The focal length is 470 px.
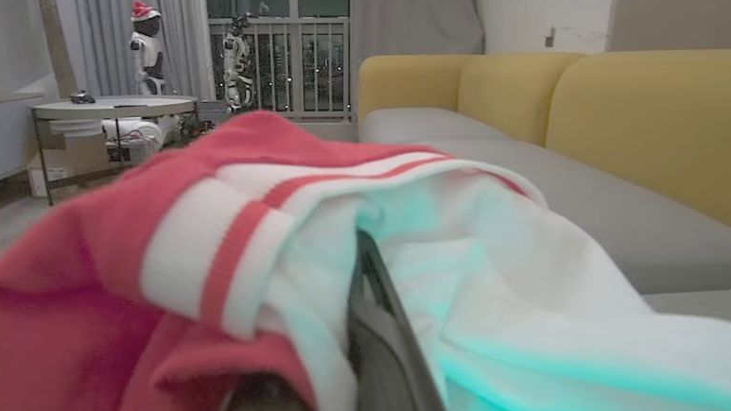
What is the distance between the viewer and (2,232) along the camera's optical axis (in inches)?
70.89

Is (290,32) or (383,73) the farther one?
(290,32)

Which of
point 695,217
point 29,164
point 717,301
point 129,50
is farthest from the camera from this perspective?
point 129,50

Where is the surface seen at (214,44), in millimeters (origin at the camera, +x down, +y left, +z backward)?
(-1323, 1244, -3748)

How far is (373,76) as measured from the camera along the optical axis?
293.2 centimetres

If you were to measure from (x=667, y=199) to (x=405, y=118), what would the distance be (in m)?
1.39

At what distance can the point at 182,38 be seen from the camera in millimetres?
3569

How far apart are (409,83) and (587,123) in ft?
5.00

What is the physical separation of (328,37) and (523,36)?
1.74m

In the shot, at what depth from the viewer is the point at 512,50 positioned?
293.5 cm

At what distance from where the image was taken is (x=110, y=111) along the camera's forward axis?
2063mm

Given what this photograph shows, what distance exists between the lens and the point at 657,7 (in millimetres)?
1648

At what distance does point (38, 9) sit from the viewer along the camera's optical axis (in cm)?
270.4

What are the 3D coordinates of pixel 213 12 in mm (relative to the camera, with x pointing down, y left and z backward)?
(-1605, 1265, -3766)

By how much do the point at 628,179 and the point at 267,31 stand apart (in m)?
3.28

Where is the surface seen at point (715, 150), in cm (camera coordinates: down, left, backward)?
(-11.7, -73.7, -103.0)

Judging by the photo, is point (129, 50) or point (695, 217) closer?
point (695, 217)

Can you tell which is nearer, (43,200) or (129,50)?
(43,200)

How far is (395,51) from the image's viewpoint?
3.62m

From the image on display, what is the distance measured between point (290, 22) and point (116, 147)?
1.91 meters

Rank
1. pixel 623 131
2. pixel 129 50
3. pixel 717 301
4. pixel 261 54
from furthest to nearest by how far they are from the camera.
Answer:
pixel 261 54
pixel 129 50
pixel 623 131
pixel 717 301

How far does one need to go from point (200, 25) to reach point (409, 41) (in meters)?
1.65

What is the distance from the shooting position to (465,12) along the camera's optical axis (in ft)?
11.51
